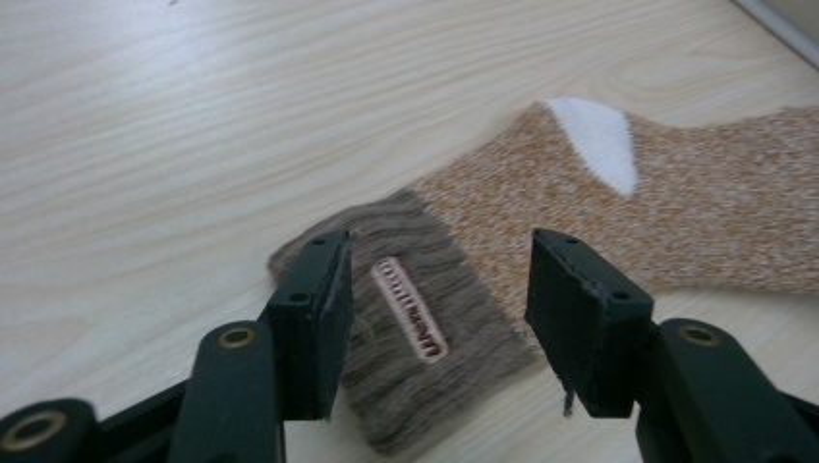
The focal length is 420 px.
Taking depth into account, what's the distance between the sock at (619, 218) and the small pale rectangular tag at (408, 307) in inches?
4.2 inches.

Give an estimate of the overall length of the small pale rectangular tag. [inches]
1.6 inches.

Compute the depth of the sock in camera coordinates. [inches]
7.3 inches.

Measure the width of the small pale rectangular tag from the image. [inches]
0.5 inches.

